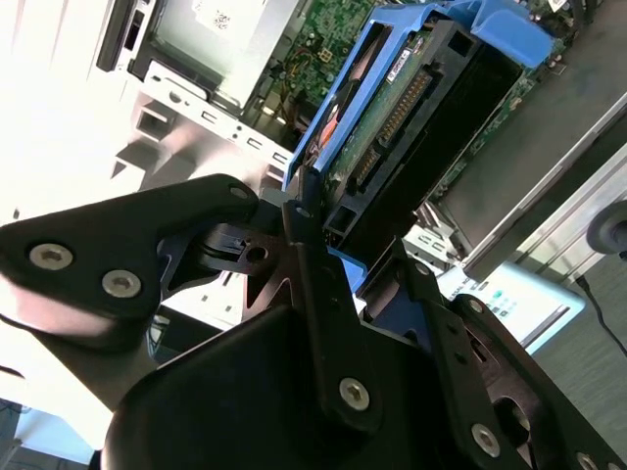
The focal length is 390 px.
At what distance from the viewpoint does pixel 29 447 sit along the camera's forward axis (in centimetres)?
199.8

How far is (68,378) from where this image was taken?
2.44 inches

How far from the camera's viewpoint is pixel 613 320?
1759 mm

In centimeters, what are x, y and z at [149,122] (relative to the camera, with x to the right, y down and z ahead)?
(-17.7, -12.0, 41.9)

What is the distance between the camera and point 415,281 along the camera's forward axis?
11.8 centimetres

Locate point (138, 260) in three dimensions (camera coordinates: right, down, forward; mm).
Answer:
(-33, 5, 74)

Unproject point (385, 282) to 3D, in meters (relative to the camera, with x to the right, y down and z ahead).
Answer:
(0.024, 0.017, 0.130)

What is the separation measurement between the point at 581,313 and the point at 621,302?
176mm

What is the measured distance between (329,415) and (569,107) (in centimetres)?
38.2

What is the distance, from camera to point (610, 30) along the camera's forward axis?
348 millimetres

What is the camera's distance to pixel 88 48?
41.8cm

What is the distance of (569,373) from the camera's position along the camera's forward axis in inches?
76.16

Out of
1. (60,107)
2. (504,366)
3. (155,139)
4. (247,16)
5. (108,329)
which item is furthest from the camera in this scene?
(60,107)

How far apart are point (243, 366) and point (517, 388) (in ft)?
0.242

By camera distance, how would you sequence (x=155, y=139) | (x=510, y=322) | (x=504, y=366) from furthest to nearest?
(x=510, y=322)
(x=155, y=139)
(x=504, y=366)

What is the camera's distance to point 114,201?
85 millimetres

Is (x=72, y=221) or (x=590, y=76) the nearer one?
(x=72, y=221)

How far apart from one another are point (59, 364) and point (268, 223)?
6.5cm

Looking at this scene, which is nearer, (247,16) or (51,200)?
(247,16)

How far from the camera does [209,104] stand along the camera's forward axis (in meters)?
0.278

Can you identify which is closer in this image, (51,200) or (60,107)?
(60,107)

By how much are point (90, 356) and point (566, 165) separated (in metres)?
0.343
